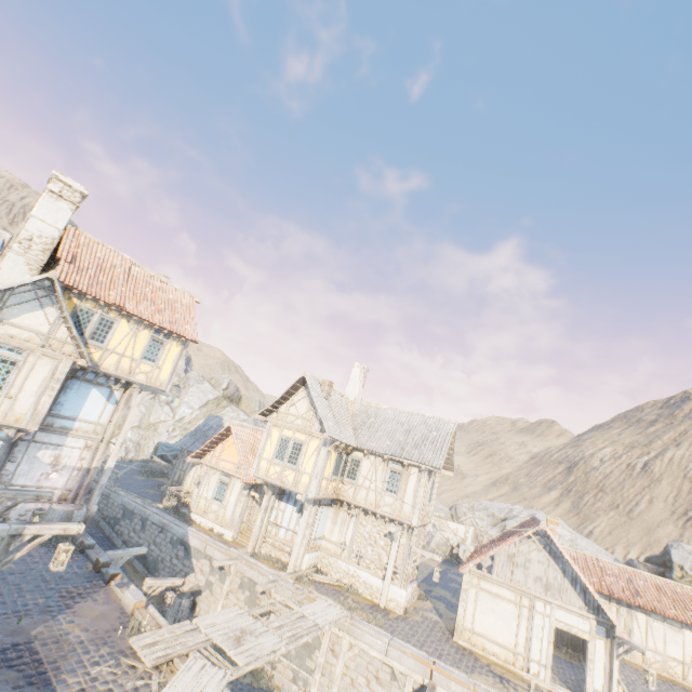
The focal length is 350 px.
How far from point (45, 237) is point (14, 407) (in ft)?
25.1

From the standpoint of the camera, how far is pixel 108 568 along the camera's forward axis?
12469 millimetres

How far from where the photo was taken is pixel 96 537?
2069 cm

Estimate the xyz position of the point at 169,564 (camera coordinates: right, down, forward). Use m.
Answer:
(-9.72, 12.04, 19.03)

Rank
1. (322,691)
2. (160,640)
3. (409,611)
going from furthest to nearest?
(409,611), (322,691), (160,640)

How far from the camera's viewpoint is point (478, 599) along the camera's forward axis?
15898 millimetres

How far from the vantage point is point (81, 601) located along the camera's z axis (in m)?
10.9

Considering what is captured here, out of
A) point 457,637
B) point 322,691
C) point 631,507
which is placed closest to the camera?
point 322,691

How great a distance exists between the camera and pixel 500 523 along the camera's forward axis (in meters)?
34.1

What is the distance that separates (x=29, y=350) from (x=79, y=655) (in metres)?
10.8

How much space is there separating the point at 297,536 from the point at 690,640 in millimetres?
22147

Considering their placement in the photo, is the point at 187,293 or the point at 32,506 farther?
the point at 187,293

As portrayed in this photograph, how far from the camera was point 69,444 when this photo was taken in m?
15.7

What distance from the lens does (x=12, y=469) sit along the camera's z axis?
14227mm

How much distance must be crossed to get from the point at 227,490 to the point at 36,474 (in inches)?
378

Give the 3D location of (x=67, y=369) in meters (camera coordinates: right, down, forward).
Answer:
(-11.74, 0.98, 14.59)

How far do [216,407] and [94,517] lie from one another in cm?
2960

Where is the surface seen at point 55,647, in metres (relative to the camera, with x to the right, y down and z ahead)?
(-7.39, 7.67, 8.81)

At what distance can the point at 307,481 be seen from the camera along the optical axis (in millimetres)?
17625

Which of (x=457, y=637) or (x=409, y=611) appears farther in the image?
(x=409, y=611)

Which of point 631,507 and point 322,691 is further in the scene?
point 631,507

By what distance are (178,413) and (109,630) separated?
135 ft

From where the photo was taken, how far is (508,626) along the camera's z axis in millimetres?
15133
